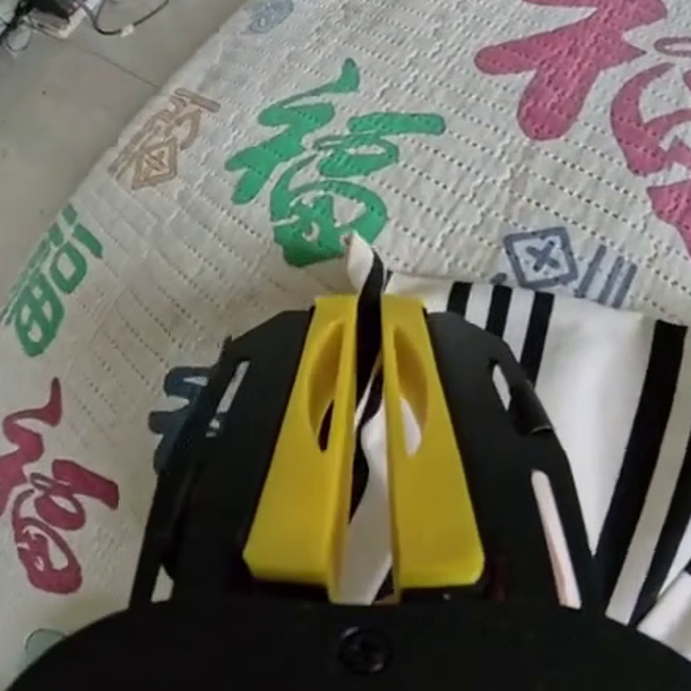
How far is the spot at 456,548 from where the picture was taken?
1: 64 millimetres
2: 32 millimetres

1

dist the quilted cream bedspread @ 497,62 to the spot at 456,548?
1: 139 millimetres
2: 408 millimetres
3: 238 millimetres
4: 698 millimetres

3

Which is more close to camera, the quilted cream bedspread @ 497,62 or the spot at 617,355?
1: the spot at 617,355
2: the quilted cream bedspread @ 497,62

1

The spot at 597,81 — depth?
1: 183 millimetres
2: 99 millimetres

1

